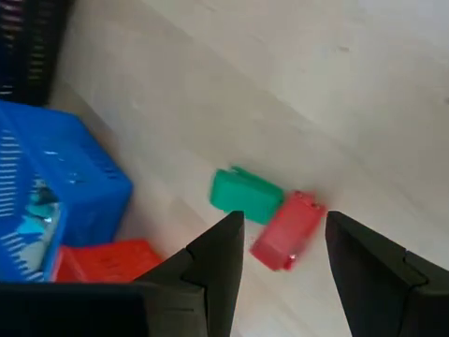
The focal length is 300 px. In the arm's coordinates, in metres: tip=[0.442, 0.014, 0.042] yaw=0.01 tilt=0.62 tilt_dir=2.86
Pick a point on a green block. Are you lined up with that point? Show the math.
Green block: at (246, 193)
Spot straight below the gripper: (331, 196)
Error right in the picture ≈ -0.038 m
Error up in the picture ≈ 0.000 m
Picture right, in the arm's axes = (cos(yaw), sin(yaw)) = (cos(0.01), sin(0.01)) = (1.000, 0.010)
Picture up, in the arm's axes = (-sin(yaw), cos(yaw)) = (-0.010, 1.000)
Move = error right * picture right + error up * picture up = -0.038 * (1.000, 0.010) + 0.000 * (-0.010, 1.000) = (-0.038, 0.000) m
New position = tip + move = (0.442, 0.014) + (-0.038, 0.000) = (0.404, 0.014) m
Distance to move = sqrt((-0.038)^2 + 0.000^2) = 0.038 m
Lined up (within 0.02 m)? 0.038 >= 0.02, so no
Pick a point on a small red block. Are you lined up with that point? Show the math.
Small red block: at (286, 230)
Spot straight below the gripper: (331, 196)
Error right in the picture ≈ -0.011 m
Error up in the picture ≈ -0.012 m
Picture right, in the arm's axes = (cos(yaw), sin(yaw)) = (cos(0.01), sin(0.01)) = (1.000, 0.010)
Picture up, in the arm's axes = (-sin(yaw), cos(yaw)) = (-0.010, 1.000)
Move = error right * picture right + error up * picture up = -0.011 * (1.000, 0.010) + (-0.012) * (-0.010, 1.000) = (-0.011, -0.012) m
New position = tip + move = (0.442, 0.014) + (-0.011, -0.012) = (0.431, 0.002) m
Distance to move = sqrt((-0.011)^2 + (-0.012)^2) = 0.016 m
Lined up (within 0.02 m)? 0.016 < 0.02, so yes
